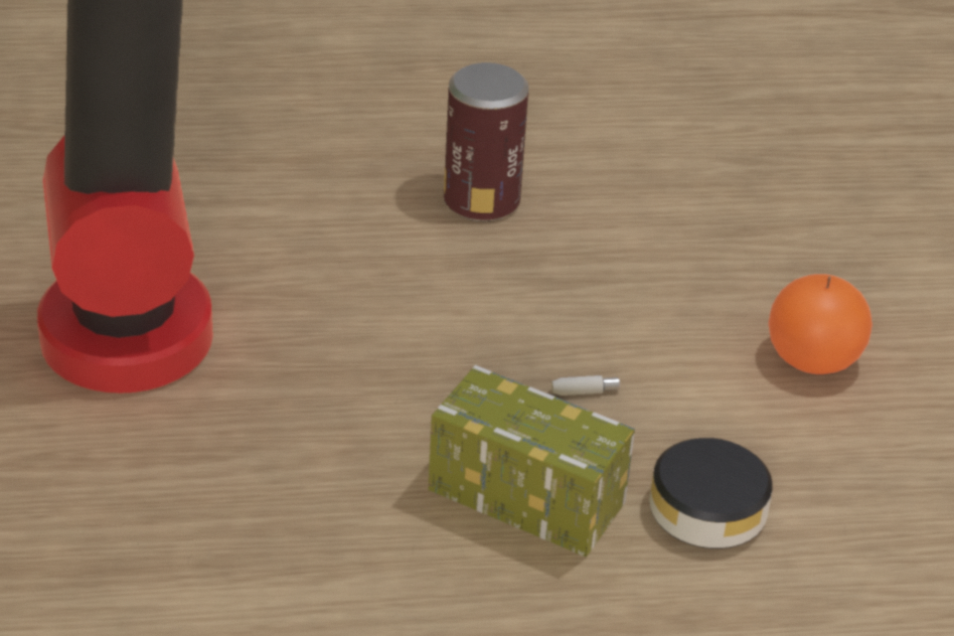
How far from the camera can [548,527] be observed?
1.379 m

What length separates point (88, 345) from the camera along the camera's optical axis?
1.473 m

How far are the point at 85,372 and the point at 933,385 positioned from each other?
65.1cm

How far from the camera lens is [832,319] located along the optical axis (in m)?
1.493

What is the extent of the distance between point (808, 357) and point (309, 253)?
1.373 ft

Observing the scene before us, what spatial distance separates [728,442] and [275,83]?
622 mm

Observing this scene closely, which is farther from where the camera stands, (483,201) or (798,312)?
(483,201)

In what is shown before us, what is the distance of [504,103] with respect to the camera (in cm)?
159.7

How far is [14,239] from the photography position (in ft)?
5.327

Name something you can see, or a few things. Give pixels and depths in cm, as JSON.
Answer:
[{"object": "box", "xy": [530, 459], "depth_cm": 135.0}, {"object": "plug", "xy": [584, 385], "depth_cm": 150.1}]

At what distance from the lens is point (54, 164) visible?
4.782ft

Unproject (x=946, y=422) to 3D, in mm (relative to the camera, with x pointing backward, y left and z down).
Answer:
(-1504, -358, 80)

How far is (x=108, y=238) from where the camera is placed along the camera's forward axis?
1401 mm

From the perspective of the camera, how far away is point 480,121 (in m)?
1.604

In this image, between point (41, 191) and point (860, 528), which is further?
point (41, 191)

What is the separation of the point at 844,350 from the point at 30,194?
693mm

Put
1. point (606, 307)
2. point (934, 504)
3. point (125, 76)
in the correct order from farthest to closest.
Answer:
point (606, 307)
point (934, 504)
point (125, 76)

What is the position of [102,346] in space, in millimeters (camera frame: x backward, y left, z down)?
(-1473, 280, 21)
